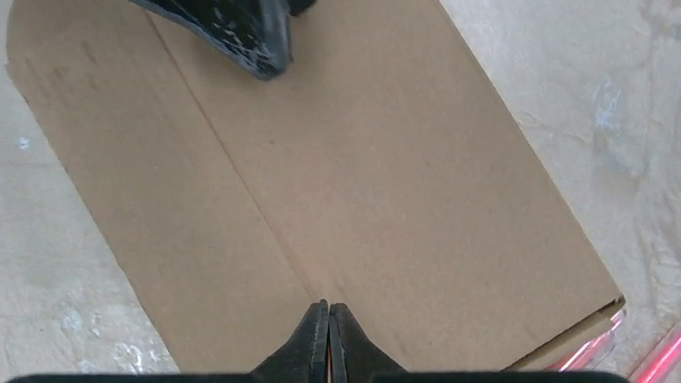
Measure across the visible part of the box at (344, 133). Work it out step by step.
Physical span: about 13.8 cm
Endpoints: (121, 266), (473, 57)
Span in the image = sqrt((473 - 121)^2 + (266 - 57)^2) = 409 px
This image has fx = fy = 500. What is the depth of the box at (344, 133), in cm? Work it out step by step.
Distance from the camera = focal length * physical span / span in the image = 500 * 13.8 / 409 = 16.9 cm
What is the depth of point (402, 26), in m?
0.169
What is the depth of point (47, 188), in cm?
21.8
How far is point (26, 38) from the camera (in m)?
0.168
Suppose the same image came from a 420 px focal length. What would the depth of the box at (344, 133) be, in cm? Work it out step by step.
Distance from the camera = focal length * physical span / span in the image = 420 * 13.8 / 409 = 14.2 cm
